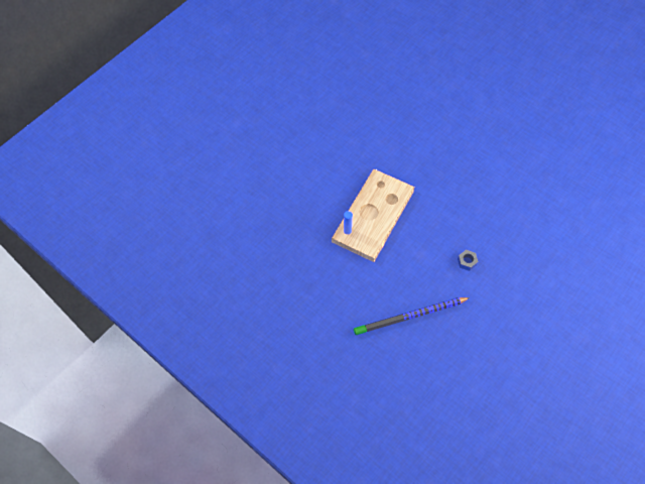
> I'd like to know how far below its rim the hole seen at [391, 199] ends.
~0.7 cm
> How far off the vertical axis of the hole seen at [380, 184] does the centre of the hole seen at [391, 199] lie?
~2.4 cm
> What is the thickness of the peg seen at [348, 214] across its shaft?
~0.9 cm
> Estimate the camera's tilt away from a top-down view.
~27°
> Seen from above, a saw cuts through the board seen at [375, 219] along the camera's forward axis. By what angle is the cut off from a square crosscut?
~61°
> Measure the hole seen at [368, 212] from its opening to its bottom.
~0.5 cm
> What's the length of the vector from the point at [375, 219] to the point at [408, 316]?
~12.2 cm
